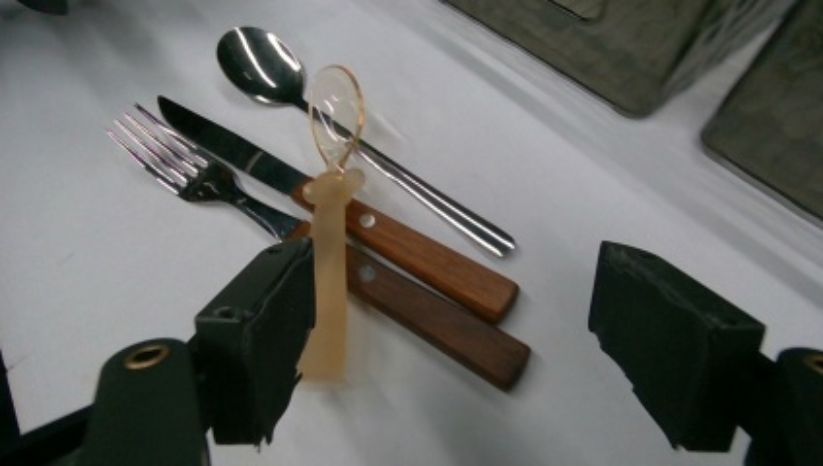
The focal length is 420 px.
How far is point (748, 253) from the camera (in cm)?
15.4
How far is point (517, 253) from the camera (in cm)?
16.1
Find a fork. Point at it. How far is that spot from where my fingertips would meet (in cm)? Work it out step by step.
Where the fingertips would meet: at (444, 257), depth ≈ 11.2 cm
Fork: at (183, 169), depth ≈ 19.0 cm
Forward = object depth - fingertip depth = 19.0 - 11.2 = 7.8 cm
Right of the fingertips ≈ -11.2 cm
Down from the fingertips ≈ -3.5 cm
Straight-line distance = √(forward² + right² + down²) = √(7.8² + (-11.2)² + (-3.5)²) = 14.1 cm
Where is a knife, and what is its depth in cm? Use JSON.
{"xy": [482, 290], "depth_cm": 14.3}
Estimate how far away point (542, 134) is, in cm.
19.0
